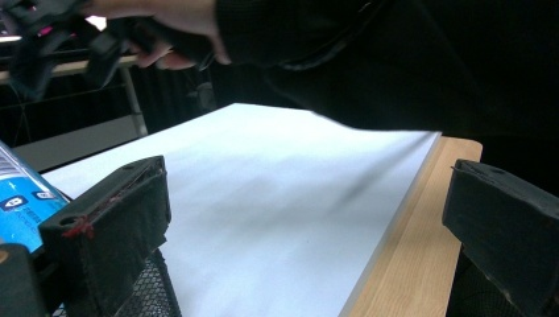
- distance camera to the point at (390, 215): 284 mm.
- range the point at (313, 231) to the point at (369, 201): 79 mm.
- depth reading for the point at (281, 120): 603 mm.
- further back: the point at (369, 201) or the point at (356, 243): The point at (369, 201).
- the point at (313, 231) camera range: 273 mm.
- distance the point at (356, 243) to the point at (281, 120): 387 mm.
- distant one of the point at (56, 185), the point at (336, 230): The point at (56, 185).
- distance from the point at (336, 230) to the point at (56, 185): 406 mm.
